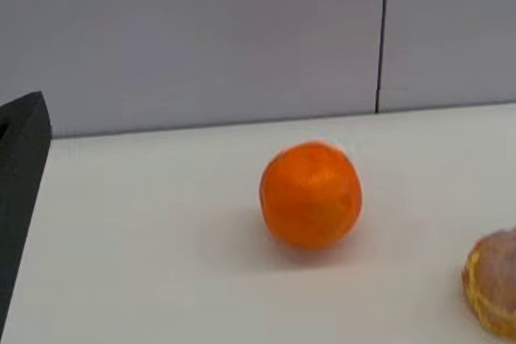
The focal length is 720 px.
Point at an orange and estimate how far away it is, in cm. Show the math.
Pixel: (312, 200)
Endpoints: (291, 148), (329, 244)
Size in pixels = √((329 − 291)² + (244 − 148)²) = 103 px
Physical size ≈ 7.4 cm
Distance = focal length × physical size ÷ size in pixels = 720 × 7.4 ÷ 103 = 51.7 cm
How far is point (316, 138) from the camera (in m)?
0.65
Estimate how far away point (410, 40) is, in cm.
63.3
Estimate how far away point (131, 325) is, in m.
0.50
